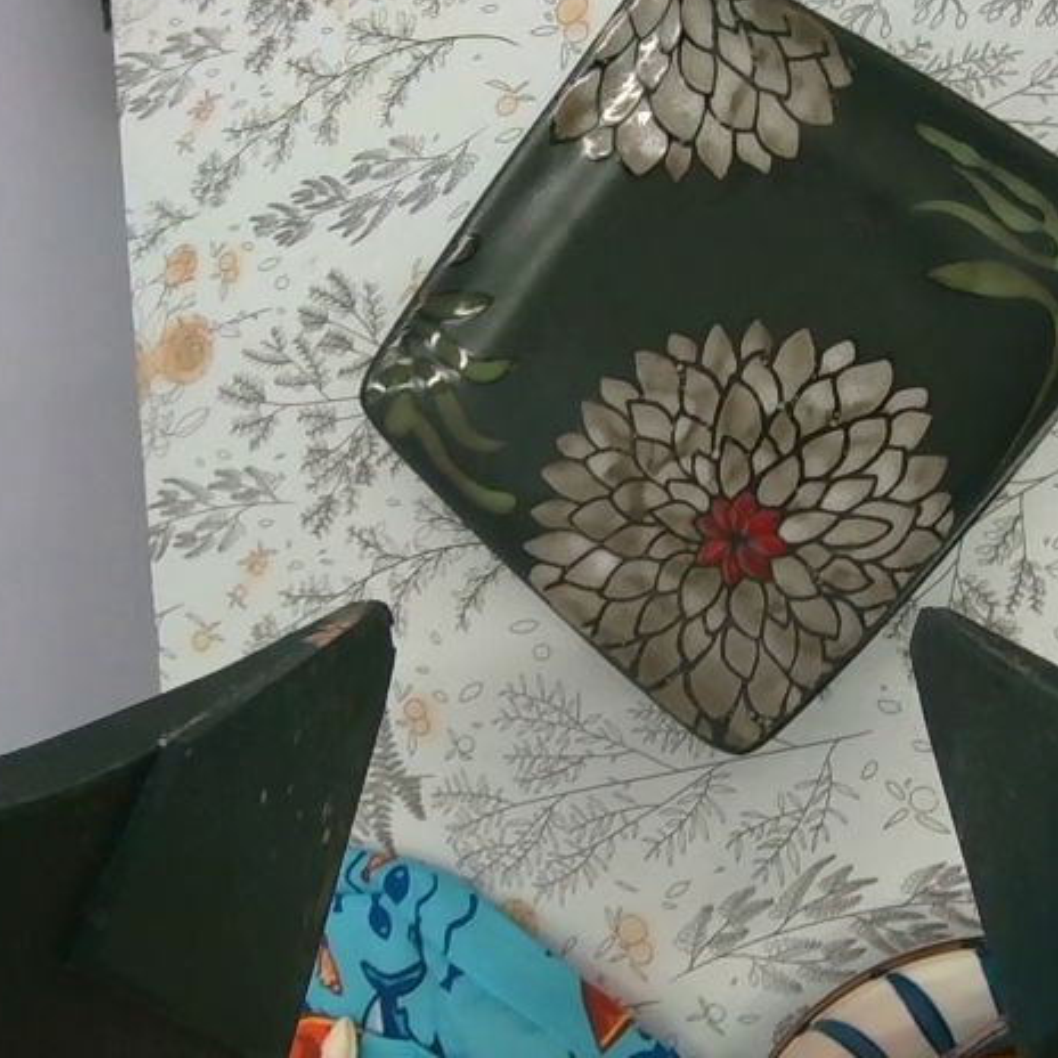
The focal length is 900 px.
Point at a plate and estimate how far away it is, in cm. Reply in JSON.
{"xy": [764, 306], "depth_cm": 28.8}
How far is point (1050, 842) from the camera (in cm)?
10.0
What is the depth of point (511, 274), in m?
0.310
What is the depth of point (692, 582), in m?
0.285
